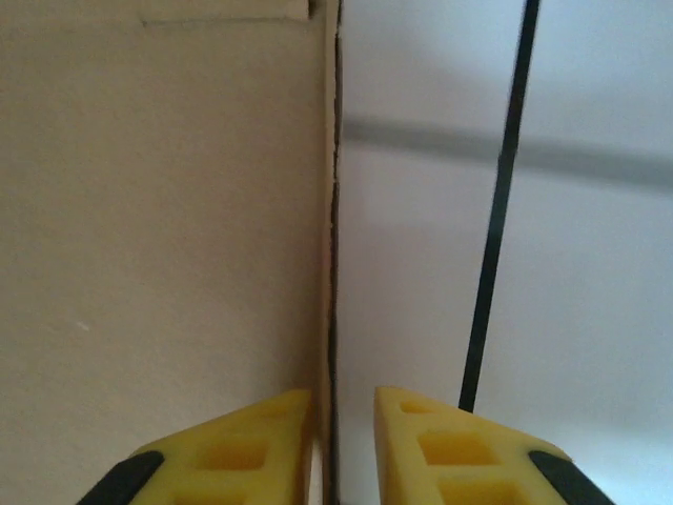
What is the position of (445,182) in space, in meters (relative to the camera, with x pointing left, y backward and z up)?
(-0.029, -0.109, 0.020)

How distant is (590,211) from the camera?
0.10 m

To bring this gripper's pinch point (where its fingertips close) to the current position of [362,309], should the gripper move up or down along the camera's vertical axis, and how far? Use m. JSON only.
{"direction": "up", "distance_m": 0.021}

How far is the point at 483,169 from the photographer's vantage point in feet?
0.35

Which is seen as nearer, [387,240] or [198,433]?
[198,433]

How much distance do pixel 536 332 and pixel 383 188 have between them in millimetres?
54

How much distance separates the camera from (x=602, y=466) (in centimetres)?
10.4

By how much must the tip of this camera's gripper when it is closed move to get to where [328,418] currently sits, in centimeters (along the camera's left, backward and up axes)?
(0.4, -1.6, -0.8)

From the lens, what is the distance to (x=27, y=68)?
11.0 centimetres

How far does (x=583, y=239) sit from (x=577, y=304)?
17 millimetres

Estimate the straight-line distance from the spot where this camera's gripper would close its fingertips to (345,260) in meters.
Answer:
0.04

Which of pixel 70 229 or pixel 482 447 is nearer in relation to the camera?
pixel 482 447

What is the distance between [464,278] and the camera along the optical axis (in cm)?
10.8

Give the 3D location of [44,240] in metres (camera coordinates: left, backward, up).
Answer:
(0.078, -0.109, 0.004)

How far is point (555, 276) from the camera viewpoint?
0.347 ft

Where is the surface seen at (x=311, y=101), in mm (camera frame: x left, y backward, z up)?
(6, -104, 39)

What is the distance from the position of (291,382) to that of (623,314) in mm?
85

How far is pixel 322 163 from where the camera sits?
0.340ft

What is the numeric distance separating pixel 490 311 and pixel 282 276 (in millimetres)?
54

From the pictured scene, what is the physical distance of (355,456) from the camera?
109 millimetres

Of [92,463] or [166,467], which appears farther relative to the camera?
[92,463]

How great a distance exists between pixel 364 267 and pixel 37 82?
3.92 inches

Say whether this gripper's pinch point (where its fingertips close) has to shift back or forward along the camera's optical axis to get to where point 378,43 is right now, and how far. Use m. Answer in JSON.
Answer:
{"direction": "forward", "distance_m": 0.018}

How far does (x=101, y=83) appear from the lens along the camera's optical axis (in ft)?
0.35

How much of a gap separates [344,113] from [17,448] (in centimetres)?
12.7
